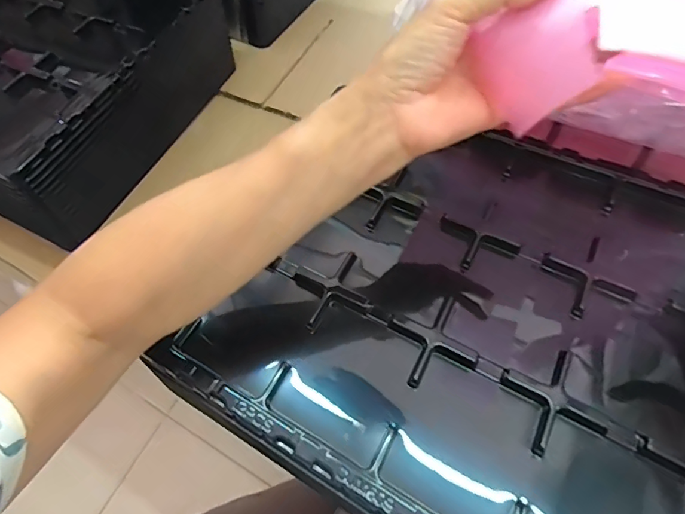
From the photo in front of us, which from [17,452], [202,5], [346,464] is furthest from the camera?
[202,5]

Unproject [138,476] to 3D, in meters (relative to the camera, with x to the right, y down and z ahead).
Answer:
(-0.438, 0.465, 1.033)

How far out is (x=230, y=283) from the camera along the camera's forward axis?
0.301 meters

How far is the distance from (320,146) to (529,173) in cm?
33.5

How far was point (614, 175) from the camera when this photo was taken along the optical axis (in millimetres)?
431

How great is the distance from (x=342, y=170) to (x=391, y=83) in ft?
0.181

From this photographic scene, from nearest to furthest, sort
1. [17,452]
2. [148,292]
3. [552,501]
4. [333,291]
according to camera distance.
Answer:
[17,452]
[148,292]
[333,291]
[552,501]

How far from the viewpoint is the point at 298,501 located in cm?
56.4

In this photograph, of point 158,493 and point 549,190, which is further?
point 158,493

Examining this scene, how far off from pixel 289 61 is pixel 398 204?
31.3 cm

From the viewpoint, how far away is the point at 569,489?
0.575 metres

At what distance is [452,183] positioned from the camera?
578mm

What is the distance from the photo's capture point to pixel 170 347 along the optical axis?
34.4 centimetres

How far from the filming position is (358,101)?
26.9 cm

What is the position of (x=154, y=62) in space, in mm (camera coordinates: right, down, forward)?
(-201, -209, 473)

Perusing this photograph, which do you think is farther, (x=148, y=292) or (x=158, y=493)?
(x=158, y=493)

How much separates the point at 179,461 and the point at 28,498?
29.4cm

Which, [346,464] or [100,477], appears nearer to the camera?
[346,464]

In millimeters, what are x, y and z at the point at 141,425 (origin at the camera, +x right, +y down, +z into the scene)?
(-436, 359, 1032)

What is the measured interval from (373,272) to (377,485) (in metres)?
0.279

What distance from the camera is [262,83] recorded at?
23.90 inches

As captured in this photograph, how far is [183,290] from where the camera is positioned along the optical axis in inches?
11.22

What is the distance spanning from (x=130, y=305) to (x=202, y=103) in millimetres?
380
